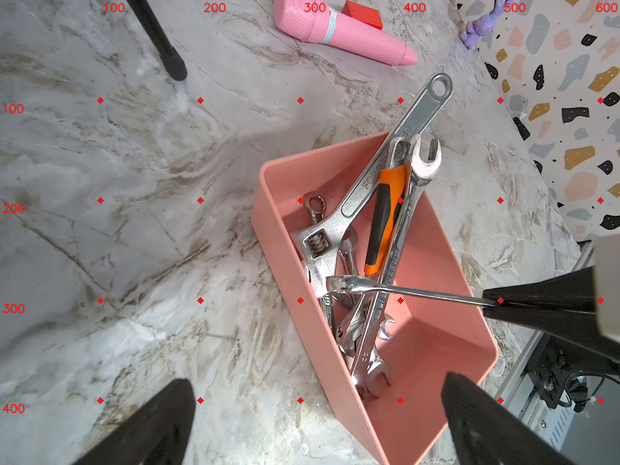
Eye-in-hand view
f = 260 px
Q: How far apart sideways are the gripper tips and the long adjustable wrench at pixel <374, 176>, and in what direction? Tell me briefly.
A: About 5.2 centimetres right.
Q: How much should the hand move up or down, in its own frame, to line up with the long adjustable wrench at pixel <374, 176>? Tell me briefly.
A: Jog 2.6 centimetres up.
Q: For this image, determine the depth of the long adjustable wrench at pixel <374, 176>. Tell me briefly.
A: It's roughly 24.9 centimetres from the lens.
